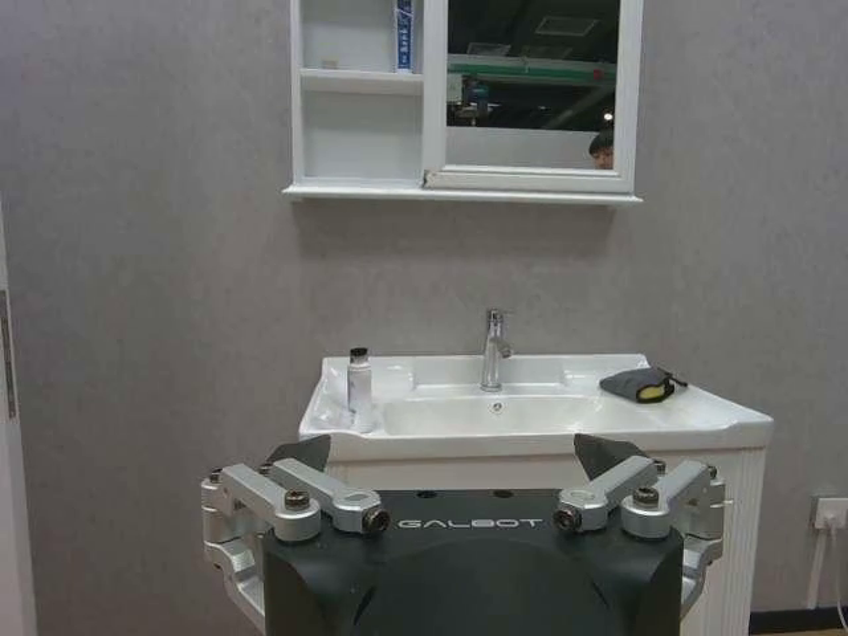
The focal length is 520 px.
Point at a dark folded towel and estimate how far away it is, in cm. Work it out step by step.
Position in the image: (636, 384)
Endpoints: (604, 391), (681, 380)
Size in the image = sqrt((681 - 604)^2 + (391 - 380)^2) = 78 px
Physical size: about 16.8 cm
Depth = focal length * physical size / size in the image = 520 * 16.8 / 78 = 112.0 cm
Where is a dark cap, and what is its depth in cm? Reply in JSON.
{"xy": [359, 353], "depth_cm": 89.8}
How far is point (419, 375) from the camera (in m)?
1.240
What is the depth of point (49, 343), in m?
1.186
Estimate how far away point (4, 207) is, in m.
1.142
